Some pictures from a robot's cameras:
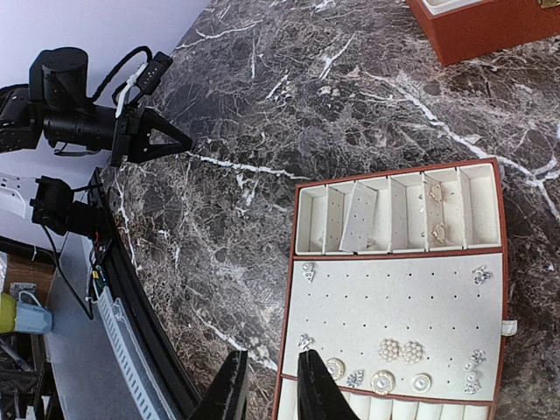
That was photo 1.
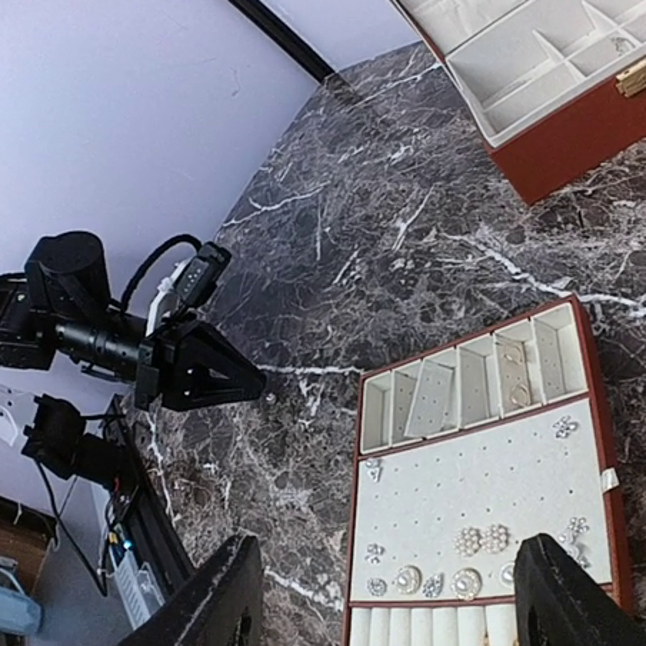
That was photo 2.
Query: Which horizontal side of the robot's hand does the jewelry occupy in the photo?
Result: right
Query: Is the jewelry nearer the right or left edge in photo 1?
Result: right
